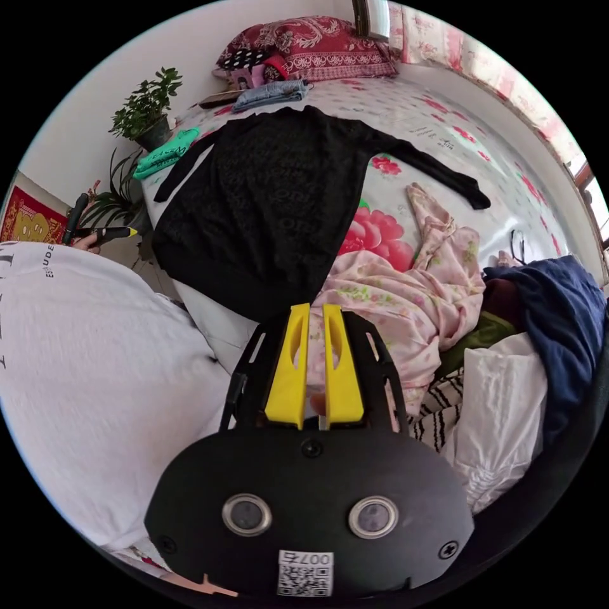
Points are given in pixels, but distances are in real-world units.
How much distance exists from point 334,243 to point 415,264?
186mm

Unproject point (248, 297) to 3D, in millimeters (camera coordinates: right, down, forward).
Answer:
(-121, -31, 369)

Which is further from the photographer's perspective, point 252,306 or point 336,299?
point 252,306

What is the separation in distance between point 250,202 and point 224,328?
340mm

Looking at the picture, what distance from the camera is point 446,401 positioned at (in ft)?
0.646

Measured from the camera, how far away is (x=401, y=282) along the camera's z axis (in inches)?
10.66

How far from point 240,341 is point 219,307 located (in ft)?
0.313

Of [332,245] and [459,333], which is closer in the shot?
[459,333]

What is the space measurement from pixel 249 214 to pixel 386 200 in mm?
364

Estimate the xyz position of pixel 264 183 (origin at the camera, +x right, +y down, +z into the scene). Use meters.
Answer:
(-0.115, -0.362, 0.422)

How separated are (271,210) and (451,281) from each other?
17.57 inches

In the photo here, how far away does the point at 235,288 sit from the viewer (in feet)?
1.239

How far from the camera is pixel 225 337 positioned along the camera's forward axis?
382mm

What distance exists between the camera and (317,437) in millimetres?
47

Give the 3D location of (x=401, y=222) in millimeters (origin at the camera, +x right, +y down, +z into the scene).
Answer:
(245, -226, 379)

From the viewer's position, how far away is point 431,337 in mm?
244

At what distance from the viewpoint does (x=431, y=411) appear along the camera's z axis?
0.212 meters

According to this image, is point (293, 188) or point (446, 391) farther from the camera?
point (293, 188)

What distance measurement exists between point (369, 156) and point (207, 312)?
26.04 inches

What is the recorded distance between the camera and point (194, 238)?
15.93 inches

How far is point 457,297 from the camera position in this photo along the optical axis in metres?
0.255
